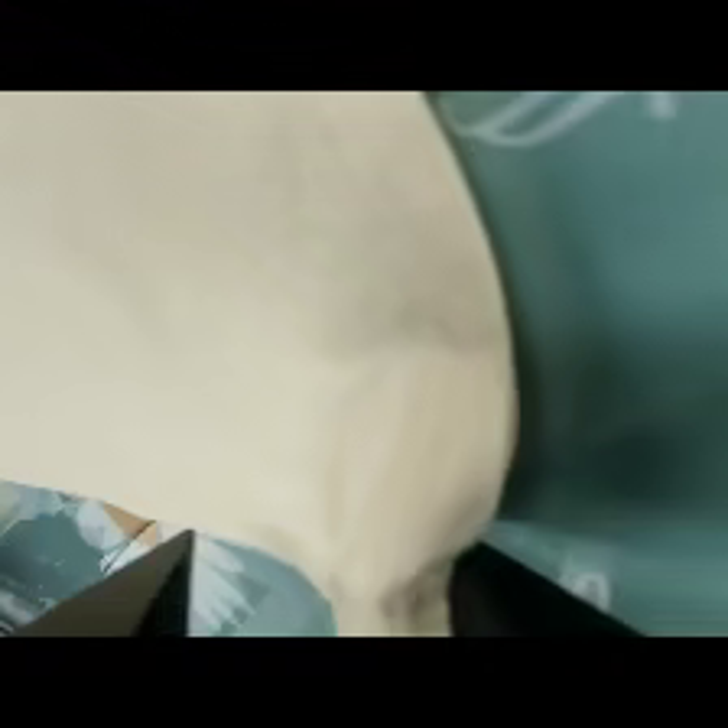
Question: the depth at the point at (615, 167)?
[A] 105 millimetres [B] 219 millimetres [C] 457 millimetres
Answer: [A] 105 millimetres

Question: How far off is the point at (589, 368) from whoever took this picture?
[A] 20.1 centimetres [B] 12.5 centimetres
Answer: [B] 12.5 centimetres

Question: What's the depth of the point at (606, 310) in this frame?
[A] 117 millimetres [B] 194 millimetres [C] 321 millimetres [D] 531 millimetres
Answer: [A] 117 millimetres

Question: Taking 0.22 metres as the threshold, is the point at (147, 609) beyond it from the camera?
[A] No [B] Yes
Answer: [A] No

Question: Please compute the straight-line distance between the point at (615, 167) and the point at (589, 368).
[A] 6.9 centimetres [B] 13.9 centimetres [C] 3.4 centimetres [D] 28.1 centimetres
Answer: [C] 3.4 centimetres

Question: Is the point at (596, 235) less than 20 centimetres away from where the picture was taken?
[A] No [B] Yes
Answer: [B] Yes

